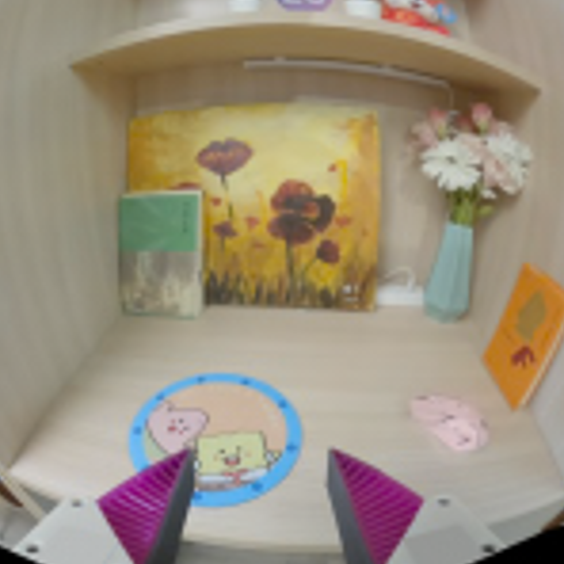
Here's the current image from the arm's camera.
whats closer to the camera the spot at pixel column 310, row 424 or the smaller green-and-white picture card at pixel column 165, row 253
The spot at pixel column 310, row 424.
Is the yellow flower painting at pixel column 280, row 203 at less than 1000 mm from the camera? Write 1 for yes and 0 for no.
1
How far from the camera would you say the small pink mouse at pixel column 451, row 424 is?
347 mm.
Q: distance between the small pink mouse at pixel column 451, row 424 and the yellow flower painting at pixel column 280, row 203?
463 mm.
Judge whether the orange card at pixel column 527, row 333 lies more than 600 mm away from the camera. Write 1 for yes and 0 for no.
0
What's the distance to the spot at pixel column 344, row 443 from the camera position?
362 mm.
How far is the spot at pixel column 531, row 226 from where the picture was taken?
431 mm.
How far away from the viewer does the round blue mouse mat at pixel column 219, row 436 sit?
366 mm.
